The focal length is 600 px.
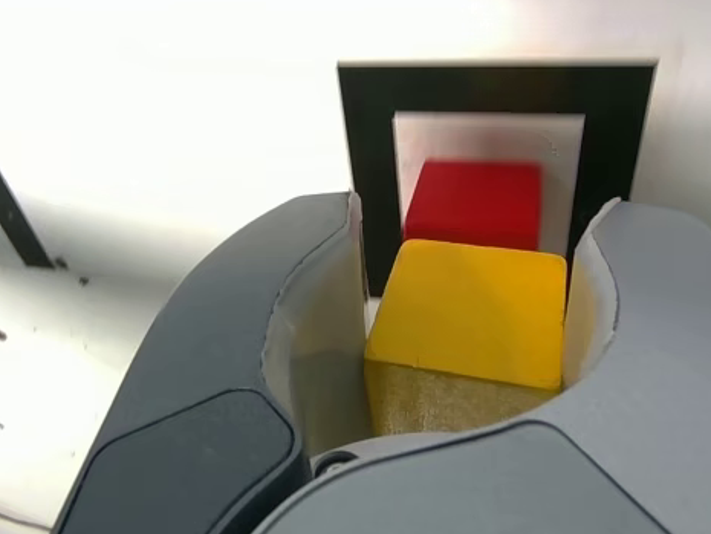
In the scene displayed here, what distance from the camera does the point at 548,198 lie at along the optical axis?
206 millimetres

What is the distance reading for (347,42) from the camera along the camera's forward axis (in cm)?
18.9

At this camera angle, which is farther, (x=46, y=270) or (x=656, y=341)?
(x=46, y=270)

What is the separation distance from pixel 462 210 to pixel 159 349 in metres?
0.118

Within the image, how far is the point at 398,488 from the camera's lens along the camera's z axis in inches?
2.35

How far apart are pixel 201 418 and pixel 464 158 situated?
153mm

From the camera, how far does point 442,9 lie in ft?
0.572

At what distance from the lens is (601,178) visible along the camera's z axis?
19.6 cm

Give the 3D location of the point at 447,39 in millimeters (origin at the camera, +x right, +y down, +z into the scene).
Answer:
(28, -69, 180)

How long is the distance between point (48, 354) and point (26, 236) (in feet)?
0.332

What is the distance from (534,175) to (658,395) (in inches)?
5.42

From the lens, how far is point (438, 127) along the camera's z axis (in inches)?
7.87

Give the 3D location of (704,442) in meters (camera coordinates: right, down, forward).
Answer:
(0.035, 0.018, 0.060)

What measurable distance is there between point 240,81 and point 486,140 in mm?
88

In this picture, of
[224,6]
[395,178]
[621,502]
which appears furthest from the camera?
[395,178]

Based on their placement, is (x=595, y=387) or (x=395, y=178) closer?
(x=595, y=387)

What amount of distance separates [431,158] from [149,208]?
0.130m

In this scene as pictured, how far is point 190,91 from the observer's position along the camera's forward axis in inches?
8.52

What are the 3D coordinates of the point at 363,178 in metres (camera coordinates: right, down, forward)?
(0.003, -0.033, 0.221)

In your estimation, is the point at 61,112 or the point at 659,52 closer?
the point at 659,52

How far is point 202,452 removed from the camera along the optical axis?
2.78 inches

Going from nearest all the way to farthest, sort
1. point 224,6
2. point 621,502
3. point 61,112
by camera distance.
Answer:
point 621,502 < point 224,6 < point 61,112

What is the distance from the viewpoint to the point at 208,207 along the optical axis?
0.252 m
